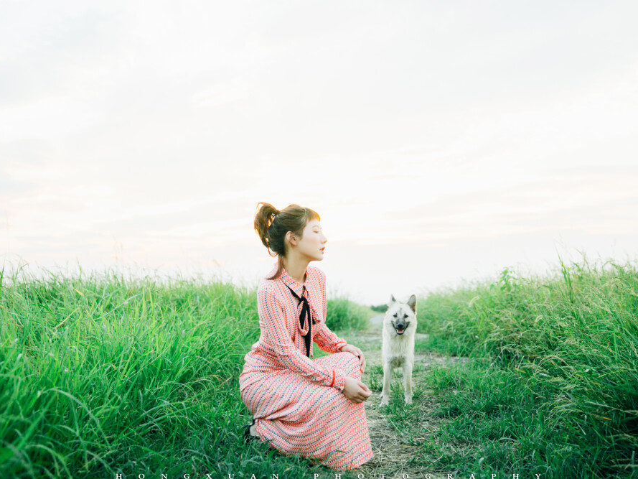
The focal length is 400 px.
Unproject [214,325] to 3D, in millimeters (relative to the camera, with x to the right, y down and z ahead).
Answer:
(-1248, 1040, 4870)

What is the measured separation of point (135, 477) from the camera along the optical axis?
95.0 inches

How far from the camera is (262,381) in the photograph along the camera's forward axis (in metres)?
2.82

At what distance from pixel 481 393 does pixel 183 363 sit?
9.04 feet

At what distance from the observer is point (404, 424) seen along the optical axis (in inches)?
138

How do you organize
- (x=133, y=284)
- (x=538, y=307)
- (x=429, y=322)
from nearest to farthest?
(x=538, y=307)
(x=133, y=284)
(x=429, y=322)

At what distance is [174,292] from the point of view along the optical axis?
6.18m

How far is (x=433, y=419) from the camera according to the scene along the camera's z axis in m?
3.59

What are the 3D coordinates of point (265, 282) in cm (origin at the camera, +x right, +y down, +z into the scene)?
(-38, 31, 289)

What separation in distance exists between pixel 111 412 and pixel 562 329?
415cm

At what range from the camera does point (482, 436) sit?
3110 millimetres

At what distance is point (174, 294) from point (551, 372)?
198 inches

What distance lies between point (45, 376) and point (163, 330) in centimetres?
145

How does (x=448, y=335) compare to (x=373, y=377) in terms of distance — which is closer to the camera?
(x=373, y=377)

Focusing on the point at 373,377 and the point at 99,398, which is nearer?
the point at 99,398

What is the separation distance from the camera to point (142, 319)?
4.01 meters

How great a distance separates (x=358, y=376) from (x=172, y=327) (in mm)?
2165

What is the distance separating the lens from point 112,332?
353 centimetres

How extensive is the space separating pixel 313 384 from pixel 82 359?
64.1 inches

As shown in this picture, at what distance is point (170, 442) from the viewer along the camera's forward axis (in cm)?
291

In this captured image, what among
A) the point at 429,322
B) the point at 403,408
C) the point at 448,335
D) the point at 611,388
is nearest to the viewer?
the point at 611,388

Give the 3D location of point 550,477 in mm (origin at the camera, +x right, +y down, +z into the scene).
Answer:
(1423, 1460, 2418)

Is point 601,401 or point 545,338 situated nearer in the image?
point 601,401
